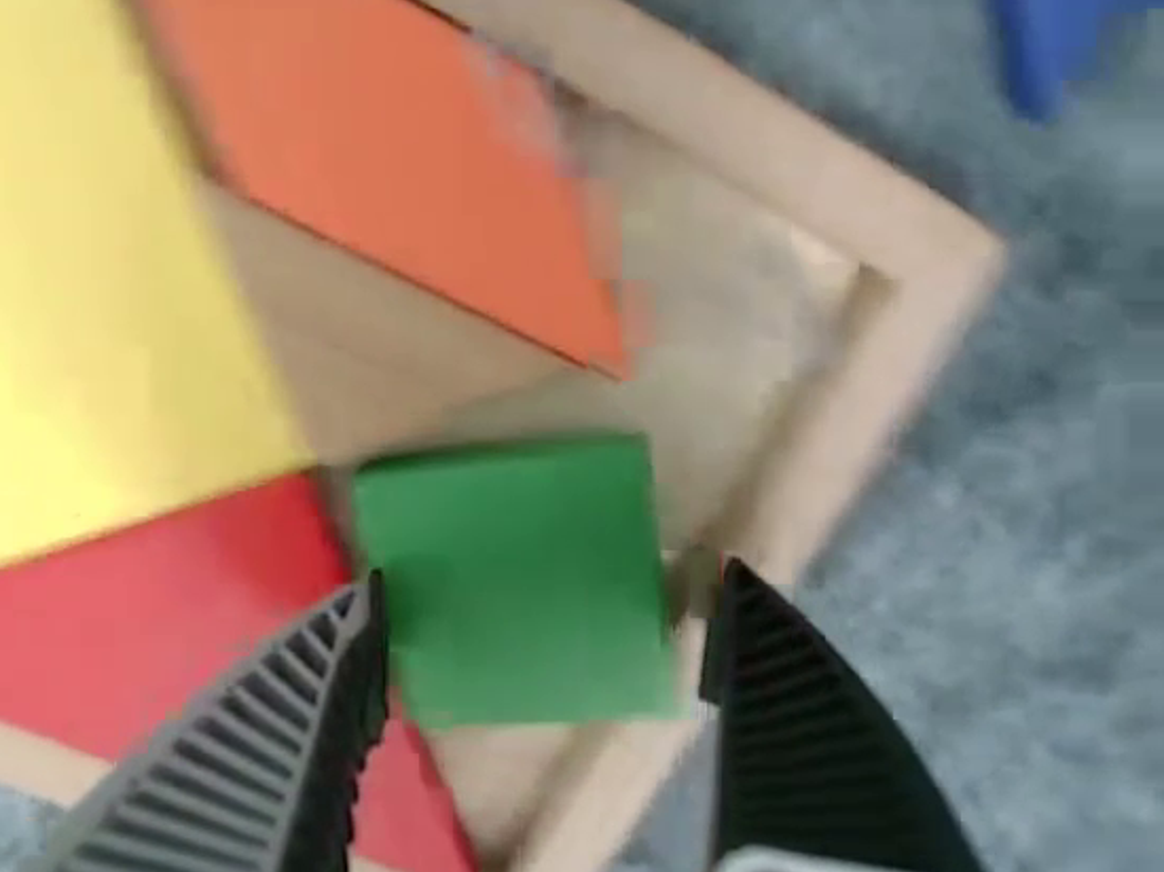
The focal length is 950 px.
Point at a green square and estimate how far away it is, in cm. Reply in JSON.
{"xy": [517, 619], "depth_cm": 12.0}
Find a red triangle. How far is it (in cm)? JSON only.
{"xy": [106, 610], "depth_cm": 12.2}
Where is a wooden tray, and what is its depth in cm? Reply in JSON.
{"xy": [826, 187], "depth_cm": 10.6}
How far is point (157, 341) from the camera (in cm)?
10.9
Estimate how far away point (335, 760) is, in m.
0.098
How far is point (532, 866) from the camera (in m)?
0.139
